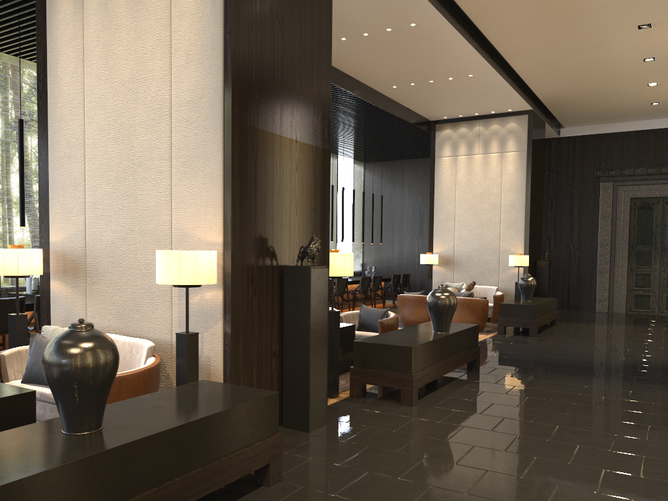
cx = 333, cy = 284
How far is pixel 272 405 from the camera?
3.24m

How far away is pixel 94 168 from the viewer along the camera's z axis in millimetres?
4529

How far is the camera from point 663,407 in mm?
5033

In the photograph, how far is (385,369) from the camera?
5.08 m

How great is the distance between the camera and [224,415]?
290 cm

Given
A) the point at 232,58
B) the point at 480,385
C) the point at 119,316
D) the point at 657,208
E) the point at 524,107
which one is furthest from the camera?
the point at 657,208

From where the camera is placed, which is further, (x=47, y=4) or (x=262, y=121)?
(x=47, y=4)

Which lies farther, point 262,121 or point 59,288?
point 59,288

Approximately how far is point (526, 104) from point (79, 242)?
29.6 feet

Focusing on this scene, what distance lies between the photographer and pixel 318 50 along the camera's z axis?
464 centimetres

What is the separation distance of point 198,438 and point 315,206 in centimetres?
242

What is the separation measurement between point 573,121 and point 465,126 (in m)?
2.96

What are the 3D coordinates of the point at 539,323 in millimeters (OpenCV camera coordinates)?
(3359, 641, 9456)

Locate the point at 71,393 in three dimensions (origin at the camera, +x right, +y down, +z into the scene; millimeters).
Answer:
(-1100, 457, 2420)

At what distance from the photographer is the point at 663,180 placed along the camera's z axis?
12849mm

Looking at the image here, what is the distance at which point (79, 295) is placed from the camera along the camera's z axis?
4.69 meters

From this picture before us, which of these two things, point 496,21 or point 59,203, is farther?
point 496,21

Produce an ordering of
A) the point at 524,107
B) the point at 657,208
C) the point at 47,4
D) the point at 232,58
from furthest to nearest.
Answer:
the point at 657,208, the point at 524,107, the point at 47,4, the point at 232,58

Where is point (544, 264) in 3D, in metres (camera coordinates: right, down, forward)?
(4.31, -0.41, 11.83)

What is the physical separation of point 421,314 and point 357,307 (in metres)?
4.09

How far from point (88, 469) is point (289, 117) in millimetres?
2952

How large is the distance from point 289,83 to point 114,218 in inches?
66.2

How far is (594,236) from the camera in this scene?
536 inches
